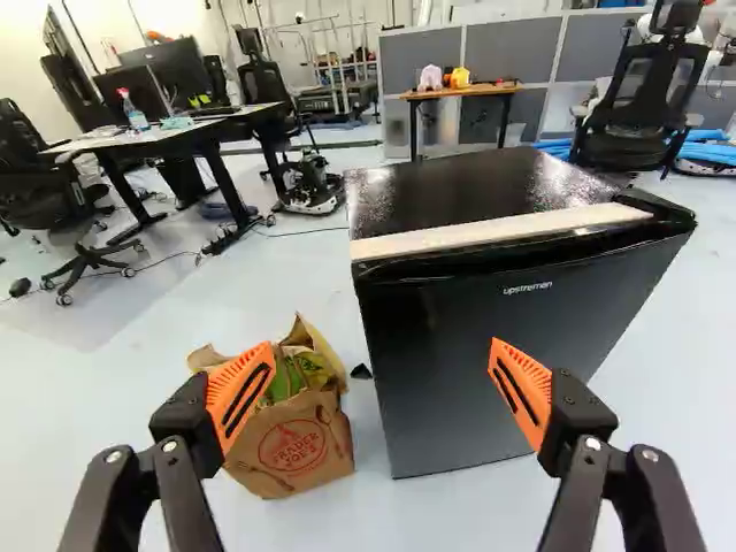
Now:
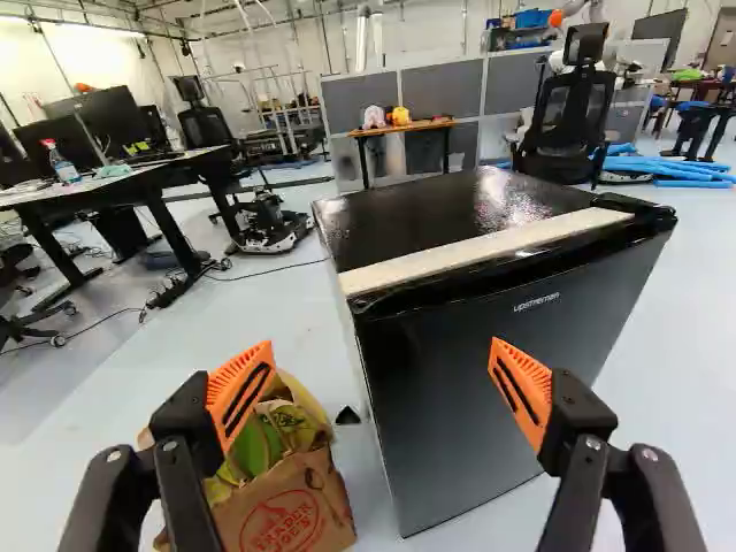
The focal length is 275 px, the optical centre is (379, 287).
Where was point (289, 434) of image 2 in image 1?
[308, 376]
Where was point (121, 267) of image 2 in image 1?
[182, 213]
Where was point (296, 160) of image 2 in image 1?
[347, 120]
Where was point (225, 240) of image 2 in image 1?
[273, 198]
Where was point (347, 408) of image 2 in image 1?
[362, 365]
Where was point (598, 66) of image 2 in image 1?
[690, 37]
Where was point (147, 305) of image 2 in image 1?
[202, 250]
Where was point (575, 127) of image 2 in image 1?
[653, 105]
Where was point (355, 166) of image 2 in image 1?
[405, 131]
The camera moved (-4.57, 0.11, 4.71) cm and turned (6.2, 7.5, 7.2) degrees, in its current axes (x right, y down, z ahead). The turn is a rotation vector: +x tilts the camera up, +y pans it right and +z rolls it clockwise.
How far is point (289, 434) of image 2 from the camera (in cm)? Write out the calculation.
Match in image 1: (308, 376)
Lens distortion: small
Without the rotation = (308, 376) rotated by (-6.2, -7.5, -7.2) degrees = (279, 426)
Parallax in x = 279 - 289 = -10 px
Pixels from centre = 279 - 379 = -100 px
Depth = (focal length · move right - pixels from centre · move ahead) / parallax = (275 · (-4.57) - (-100) · 4.71) / (-10) = (-1256.75 - (-471)) / (-10) = -785.75 / (-10) = 78.6 cm
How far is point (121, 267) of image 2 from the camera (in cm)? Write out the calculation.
Match in image 1: (182, 213)
Lens distortion: small
Without the rotation = (182, 213) rotated by (-6.2, -7.5, -7.2) degrees = (119, 267)
Parallax in x = 119 - 121 = -2 px, too small to triangulate
Depth ≈ 242.0 cm
